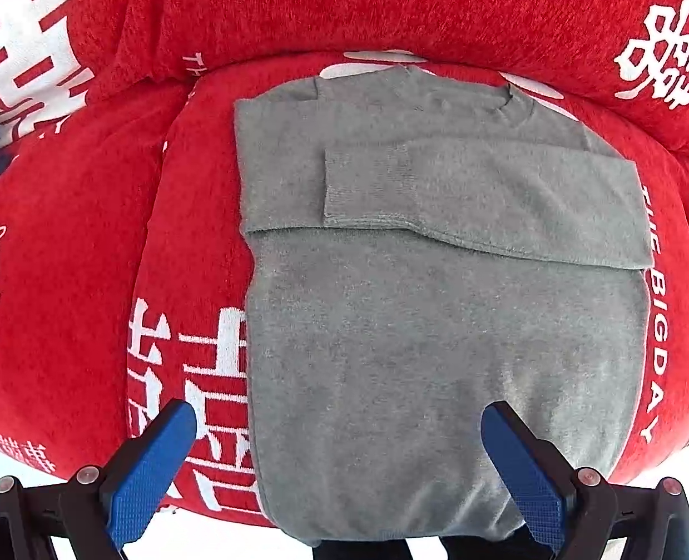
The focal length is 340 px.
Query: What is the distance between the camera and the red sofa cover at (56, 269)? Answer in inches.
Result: About 11 in.
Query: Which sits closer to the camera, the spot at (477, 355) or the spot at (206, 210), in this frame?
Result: The spot at (477, 355).
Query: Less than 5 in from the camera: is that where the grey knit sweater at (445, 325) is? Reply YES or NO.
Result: NO.
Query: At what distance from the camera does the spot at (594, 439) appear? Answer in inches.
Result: About 10 in.
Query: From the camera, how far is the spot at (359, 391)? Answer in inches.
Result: About 10 in.
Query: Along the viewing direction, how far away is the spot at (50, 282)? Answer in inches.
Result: About 11 in.
